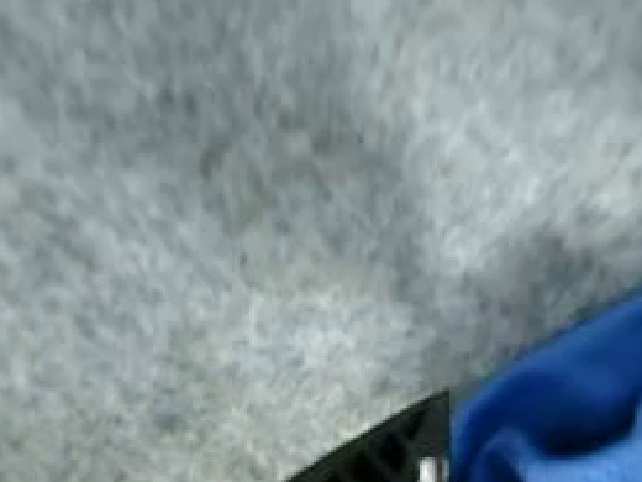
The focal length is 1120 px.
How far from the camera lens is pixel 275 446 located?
0.491ft

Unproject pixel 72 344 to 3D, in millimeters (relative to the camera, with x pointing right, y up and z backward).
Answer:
(-31, -13, -148)

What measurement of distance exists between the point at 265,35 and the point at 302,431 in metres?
0.051

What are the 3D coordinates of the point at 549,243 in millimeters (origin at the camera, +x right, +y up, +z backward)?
(28, 0, -137)

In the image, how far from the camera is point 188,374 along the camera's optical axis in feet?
0.485

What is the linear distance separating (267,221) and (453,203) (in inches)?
0.90

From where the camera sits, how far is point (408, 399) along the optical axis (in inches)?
5.75

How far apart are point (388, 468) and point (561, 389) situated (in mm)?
28

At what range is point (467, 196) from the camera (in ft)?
0.447

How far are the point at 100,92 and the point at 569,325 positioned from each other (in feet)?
0.208

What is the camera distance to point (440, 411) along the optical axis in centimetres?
12.8

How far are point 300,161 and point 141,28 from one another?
0.024 meters

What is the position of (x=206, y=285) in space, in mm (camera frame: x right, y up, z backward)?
(-14, -6, -144)

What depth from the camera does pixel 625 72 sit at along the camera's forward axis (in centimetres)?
12.9

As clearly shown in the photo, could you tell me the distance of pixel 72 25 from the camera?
13.6 cm

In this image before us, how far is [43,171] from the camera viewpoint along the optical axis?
0.142m

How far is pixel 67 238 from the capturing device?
14.4cm
